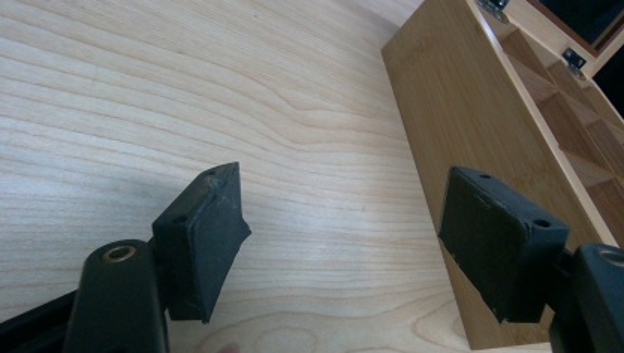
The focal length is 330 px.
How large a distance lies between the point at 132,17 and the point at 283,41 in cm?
8.8

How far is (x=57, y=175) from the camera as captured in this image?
10.8cm

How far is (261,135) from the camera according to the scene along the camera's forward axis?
162mm

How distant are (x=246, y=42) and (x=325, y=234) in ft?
0.401

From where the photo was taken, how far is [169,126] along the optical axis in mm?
139

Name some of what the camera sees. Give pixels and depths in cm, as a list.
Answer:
- tea box (460, 147): 19.1 cm

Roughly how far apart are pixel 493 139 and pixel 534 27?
17.4 centimetres

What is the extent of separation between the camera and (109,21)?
0.150m

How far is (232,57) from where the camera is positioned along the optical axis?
18.0cm

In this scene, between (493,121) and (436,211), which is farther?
(436,211)

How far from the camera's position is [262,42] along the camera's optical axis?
0.655ft

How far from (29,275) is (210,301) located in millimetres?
59

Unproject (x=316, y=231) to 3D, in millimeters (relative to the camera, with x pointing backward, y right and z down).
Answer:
(-151, 2, 25)

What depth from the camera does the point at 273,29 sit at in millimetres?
212

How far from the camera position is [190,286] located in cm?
7.0

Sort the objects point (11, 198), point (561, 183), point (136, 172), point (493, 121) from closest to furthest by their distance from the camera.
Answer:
point (11, 198) < point (136, 172) < point (561, 183) < point (493, 121)

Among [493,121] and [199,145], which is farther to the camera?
[493,121]

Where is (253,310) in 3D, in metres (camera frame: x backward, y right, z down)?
(-0.119, -0.021, 0.049)
